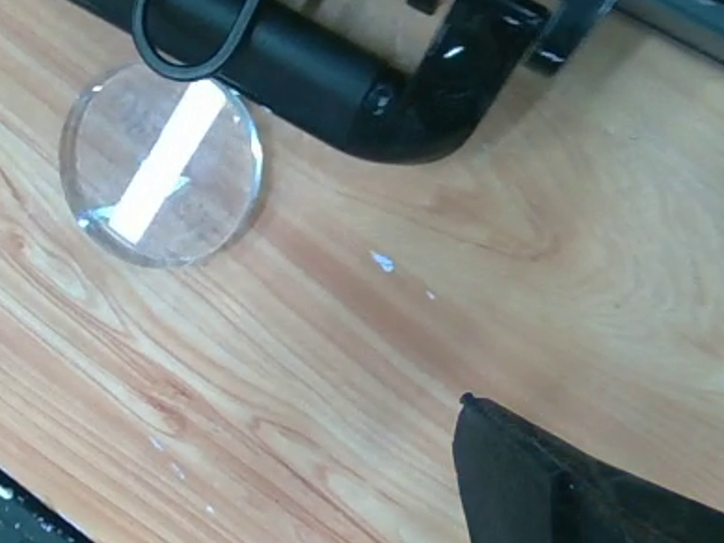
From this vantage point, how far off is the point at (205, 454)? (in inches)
It's roughly 9.5 in from the lens.
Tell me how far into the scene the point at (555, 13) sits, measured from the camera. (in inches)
About 6.1 in.
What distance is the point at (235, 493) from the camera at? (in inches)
That's 9.6 in.
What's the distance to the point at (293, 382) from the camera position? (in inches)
I'd estimate 9.2 in.
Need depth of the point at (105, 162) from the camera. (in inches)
It's roughly 8.7 in from the lens.
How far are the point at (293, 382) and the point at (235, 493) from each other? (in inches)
Roughly 1.7 in.
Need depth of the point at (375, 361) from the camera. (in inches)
I'd estimate 9.0 in.
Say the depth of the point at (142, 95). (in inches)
8.5 in from the camera.
